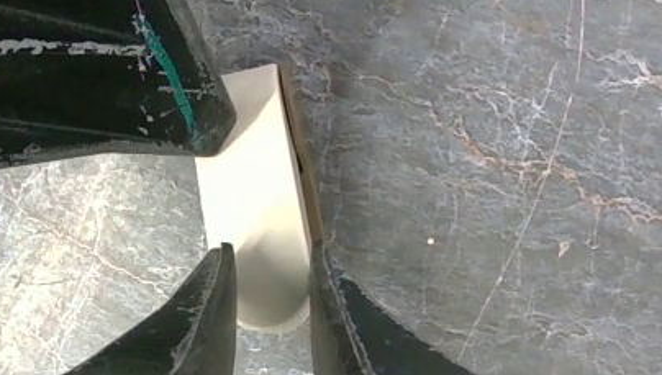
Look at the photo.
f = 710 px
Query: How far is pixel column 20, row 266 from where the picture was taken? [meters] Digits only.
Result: 0.195
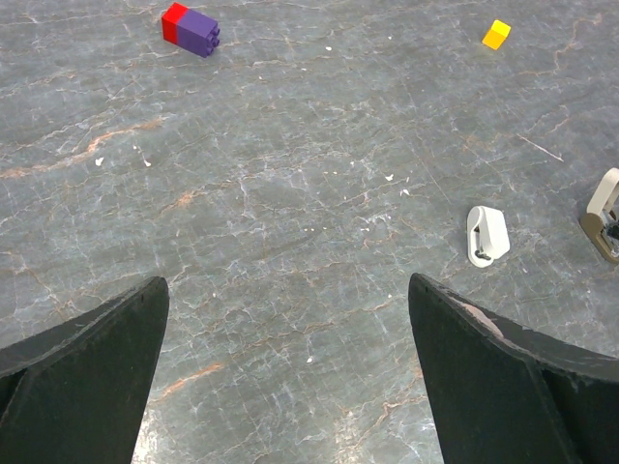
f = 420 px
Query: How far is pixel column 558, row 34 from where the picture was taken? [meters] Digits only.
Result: 0.678
